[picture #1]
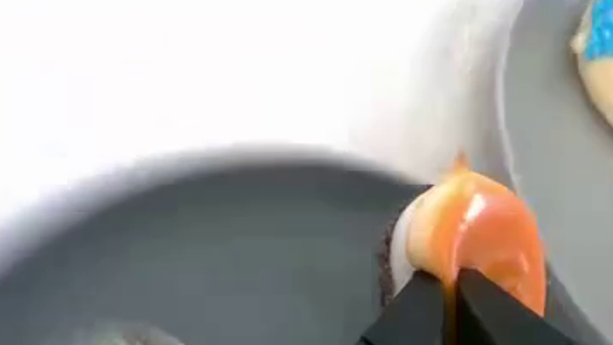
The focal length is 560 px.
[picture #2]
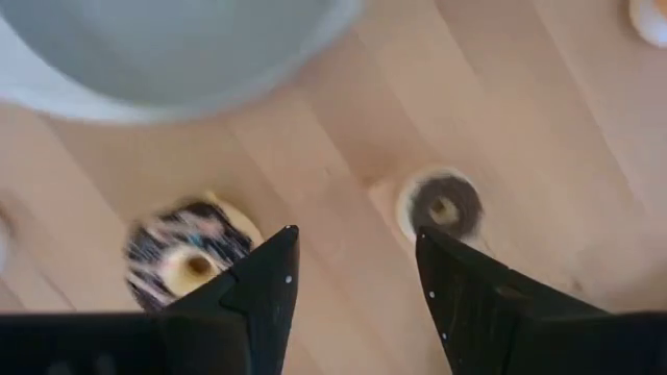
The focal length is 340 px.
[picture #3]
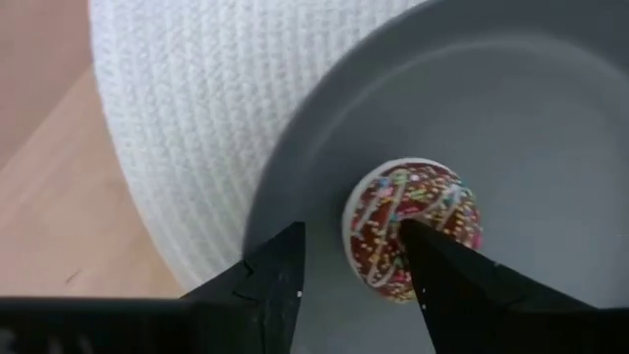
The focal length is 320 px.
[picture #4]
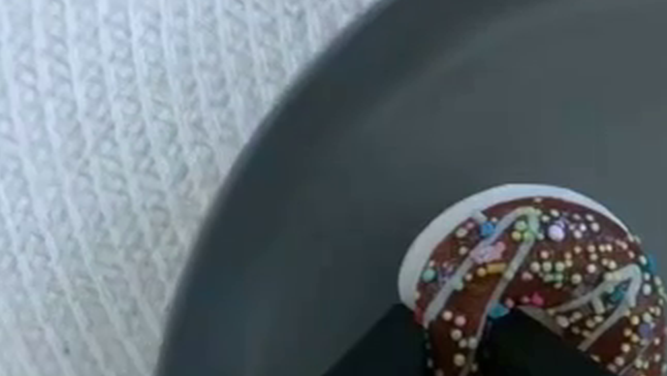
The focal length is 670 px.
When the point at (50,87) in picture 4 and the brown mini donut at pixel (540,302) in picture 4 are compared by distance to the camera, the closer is the brown mini donut at pixel (540,302) in picture 4.
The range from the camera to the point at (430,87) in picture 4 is 0.128 m.
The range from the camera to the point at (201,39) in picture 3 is 0.106 m.
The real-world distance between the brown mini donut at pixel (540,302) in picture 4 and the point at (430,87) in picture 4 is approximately 0.049 m.
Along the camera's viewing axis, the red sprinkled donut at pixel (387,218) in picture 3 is 0.099 m out.
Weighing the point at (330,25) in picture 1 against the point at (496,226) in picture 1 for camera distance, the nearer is the point at (496,226) in picture 1.
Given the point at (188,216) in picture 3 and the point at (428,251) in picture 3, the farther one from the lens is the point at (188,216) in picture 3.
